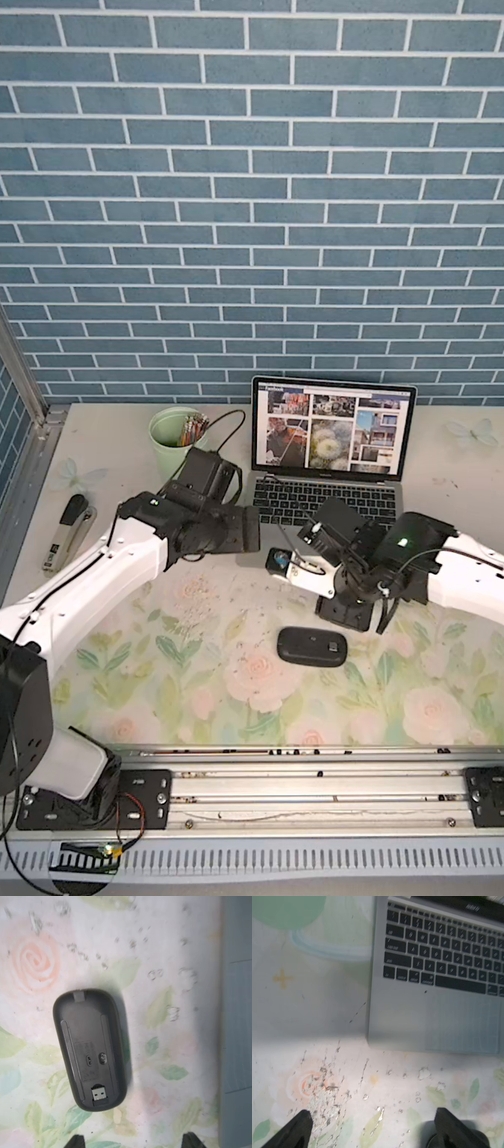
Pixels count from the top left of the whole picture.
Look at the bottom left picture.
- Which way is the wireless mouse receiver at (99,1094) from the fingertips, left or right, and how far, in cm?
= left by 2.8
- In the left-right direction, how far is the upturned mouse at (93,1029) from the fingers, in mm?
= left by 31
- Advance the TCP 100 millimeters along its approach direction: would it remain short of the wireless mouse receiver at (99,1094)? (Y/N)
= N
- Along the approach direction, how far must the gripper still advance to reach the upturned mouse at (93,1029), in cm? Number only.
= 7.3
